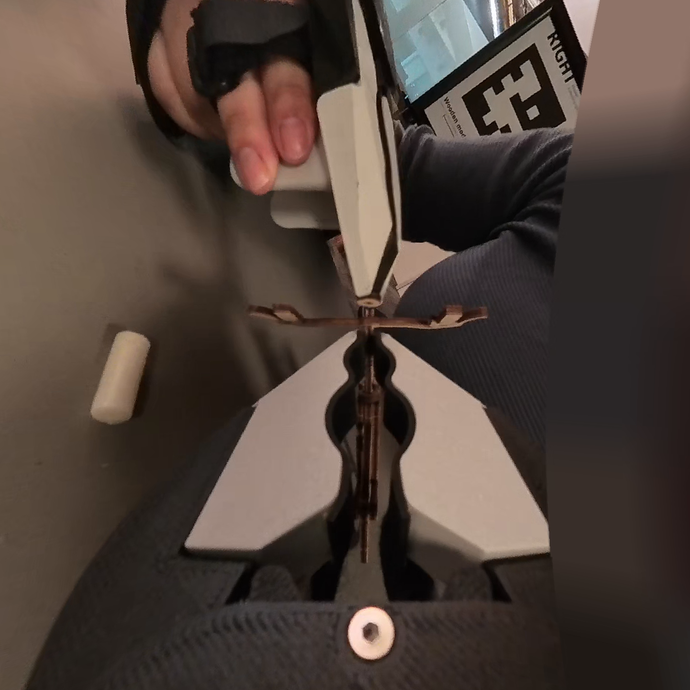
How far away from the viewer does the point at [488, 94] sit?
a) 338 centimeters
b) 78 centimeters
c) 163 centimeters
b) 78 centimeters
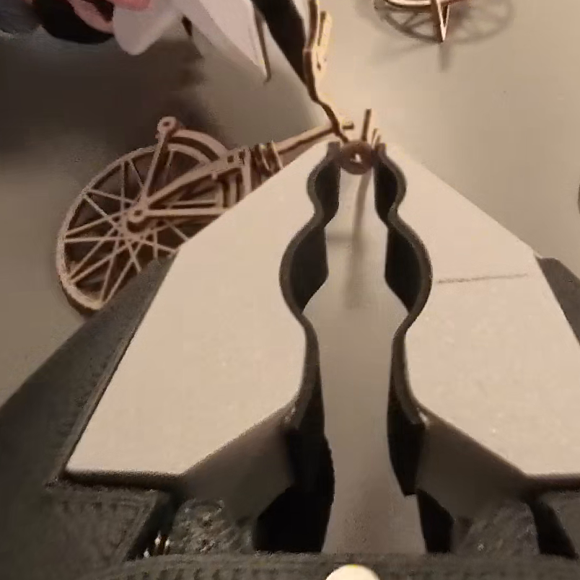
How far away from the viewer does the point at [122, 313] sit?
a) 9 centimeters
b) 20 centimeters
a) 9 centimeters
